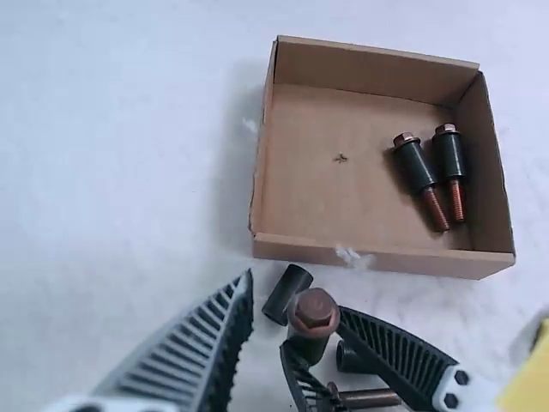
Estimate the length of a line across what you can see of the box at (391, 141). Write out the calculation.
True size ≈ 16.2 cm
Edges: (378, 270), (401, 51)
Size in pixels = √((401 - 378)² + (270 - 51)²) = 220 px
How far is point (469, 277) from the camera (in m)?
0.26
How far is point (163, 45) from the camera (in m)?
0.34
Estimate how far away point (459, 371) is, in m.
0.15
